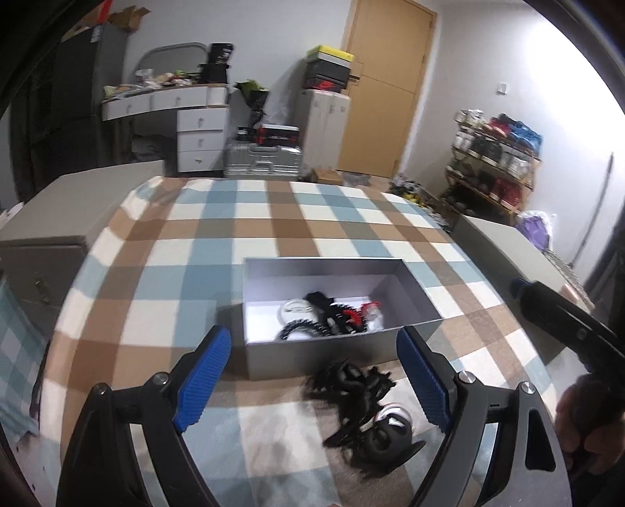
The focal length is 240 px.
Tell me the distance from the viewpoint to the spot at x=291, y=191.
20.9 in.
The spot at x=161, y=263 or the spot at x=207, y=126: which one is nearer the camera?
The spot at x=161, y=263.
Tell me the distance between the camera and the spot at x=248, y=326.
9.3 in.
